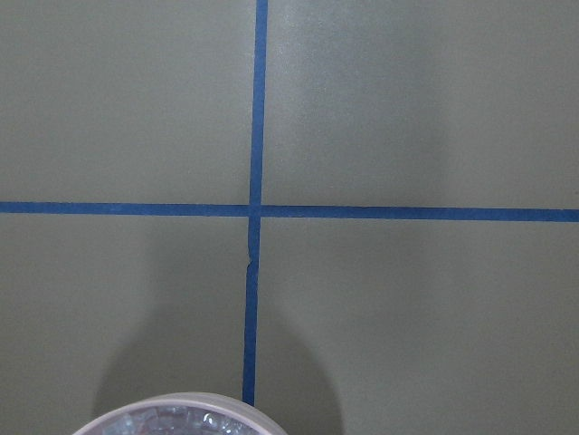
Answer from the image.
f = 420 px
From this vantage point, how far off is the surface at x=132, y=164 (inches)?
Approximately 14.3in

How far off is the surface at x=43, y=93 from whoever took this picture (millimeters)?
Approximately 373mm

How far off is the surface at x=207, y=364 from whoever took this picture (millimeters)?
Approximately 344mm

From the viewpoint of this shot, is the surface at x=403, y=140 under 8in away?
Nope

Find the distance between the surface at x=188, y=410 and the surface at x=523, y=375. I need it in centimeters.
Approximately 25.6cm

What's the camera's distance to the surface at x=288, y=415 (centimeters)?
Approximately 33.7cm

